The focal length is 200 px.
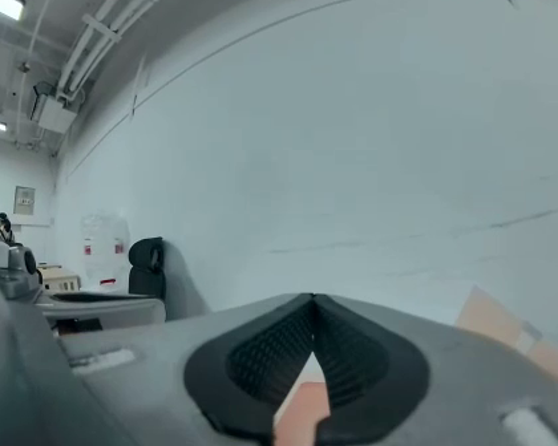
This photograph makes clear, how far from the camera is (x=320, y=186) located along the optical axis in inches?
25.71

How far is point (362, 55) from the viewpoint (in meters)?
0.562

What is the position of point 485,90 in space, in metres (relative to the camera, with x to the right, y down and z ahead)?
(0.689, -0.429, 0.363)

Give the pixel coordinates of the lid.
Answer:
(528, 352)

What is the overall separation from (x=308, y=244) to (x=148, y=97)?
160.5 cm

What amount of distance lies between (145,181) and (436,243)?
4.918 feet

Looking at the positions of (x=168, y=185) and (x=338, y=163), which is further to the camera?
(x=168, y=185)

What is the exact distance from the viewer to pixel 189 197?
3.111 feet

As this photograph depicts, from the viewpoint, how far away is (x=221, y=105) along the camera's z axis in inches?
34.41

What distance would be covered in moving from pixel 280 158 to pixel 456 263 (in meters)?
0.690

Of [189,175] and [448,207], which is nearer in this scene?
[448,207]

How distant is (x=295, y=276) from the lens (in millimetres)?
699

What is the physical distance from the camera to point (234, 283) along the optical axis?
0.822 meters

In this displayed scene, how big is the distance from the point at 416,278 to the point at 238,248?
0.642 m

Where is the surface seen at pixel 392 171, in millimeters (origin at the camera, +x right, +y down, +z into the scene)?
(351, -154, 543)

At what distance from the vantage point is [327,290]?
647 mm

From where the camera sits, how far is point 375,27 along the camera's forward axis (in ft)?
1.720

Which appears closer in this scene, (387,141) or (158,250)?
(387,141)
